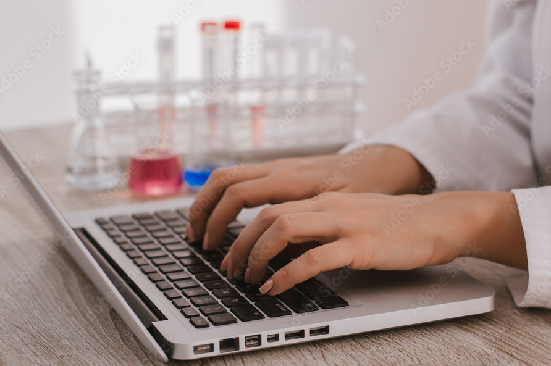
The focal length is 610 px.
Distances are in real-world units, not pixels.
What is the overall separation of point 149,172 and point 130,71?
7.62 ft

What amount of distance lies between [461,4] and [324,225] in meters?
1.90

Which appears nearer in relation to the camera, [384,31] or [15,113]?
[384,31]

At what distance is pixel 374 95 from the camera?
283cm

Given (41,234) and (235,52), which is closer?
(41,234)

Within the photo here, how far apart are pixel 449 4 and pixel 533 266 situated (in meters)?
1.91

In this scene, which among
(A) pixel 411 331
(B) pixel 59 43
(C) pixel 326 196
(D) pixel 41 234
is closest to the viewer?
(A) pixel 411 331

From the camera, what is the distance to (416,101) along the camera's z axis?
2618 millimetres

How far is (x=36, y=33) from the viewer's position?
3.10 m

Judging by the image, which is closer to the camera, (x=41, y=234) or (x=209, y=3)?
(x=41, y=234)

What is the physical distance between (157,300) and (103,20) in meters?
2.94

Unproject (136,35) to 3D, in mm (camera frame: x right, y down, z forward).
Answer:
(-730, -777, 3229)

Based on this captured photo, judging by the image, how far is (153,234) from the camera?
72 cm

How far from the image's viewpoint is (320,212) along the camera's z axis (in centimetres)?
58

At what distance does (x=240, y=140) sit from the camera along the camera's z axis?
116 centimetres

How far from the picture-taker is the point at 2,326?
0.55 metres

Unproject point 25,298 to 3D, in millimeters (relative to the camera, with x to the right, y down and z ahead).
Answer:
(-250, 115, 607)

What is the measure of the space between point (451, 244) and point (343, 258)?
12 cm

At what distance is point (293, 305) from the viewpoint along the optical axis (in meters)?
0.52

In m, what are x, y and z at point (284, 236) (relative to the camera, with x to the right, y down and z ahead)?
(0.01, 0.05, 0.54)

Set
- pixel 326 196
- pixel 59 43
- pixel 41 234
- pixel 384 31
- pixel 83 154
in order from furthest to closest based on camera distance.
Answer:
pixel 59 43
pixel 384 31
pixel 83 154
pixel 41 234
pixel 326 196

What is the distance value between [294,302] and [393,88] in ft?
7.49

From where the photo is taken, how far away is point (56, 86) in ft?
10.7
